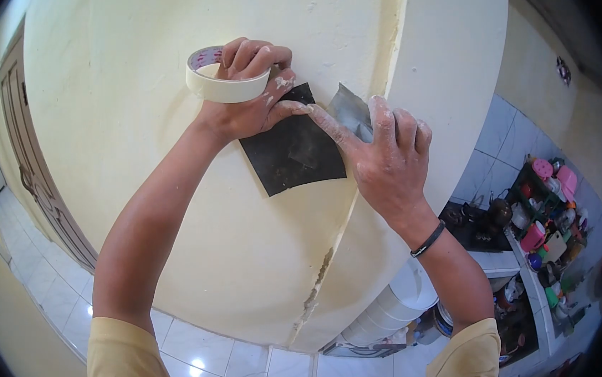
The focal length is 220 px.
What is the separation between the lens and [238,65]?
0.189 m

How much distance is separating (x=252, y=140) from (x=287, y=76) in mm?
108

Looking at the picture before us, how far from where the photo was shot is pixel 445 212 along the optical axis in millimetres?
997

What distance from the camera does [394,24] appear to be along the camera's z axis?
174 mm

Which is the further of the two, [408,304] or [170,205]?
[408,304]

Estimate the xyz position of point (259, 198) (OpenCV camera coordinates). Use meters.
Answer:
(-0.065, 0.016, 0.346)

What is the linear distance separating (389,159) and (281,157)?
0.149m

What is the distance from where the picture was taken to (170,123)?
276mm

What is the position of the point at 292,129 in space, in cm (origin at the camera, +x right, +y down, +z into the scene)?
(-1.1, -7.2, 26.5)

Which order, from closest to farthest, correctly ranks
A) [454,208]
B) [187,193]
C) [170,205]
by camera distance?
[170,205]
[187,193]
[454,208]

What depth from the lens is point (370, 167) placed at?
20.7cm

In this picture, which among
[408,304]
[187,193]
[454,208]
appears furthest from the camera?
[454,208]

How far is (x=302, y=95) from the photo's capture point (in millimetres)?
221

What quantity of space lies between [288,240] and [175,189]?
0.820 feet

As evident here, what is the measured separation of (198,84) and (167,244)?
16.6cm

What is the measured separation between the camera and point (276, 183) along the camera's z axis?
0.319 meters

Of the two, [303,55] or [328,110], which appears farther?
[328,110]

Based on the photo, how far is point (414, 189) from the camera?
21.6 centimetres

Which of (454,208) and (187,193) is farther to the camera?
(454,208)

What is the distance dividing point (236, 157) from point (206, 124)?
8.5cm

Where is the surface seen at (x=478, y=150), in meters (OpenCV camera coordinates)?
(1.033, -0.211, 0.950)

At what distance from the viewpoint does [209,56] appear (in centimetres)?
19.0

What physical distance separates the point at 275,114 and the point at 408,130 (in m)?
0.136
